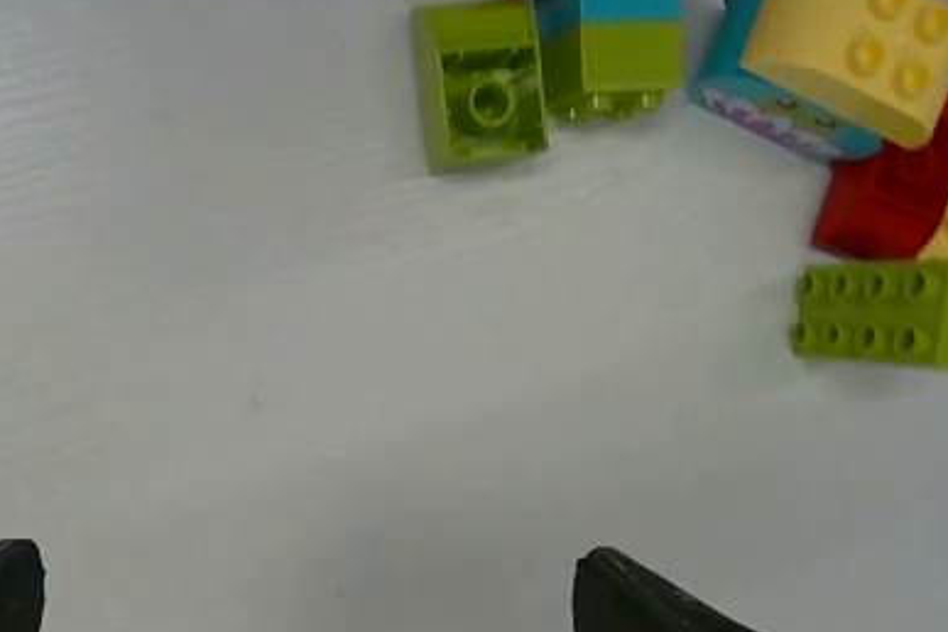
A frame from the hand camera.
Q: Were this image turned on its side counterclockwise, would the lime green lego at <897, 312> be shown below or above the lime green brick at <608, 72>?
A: above
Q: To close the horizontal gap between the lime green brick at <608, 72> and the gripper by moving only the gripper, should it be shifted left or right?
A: right
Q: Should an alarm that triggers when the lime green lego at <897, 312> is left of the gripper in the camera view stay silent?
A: yes
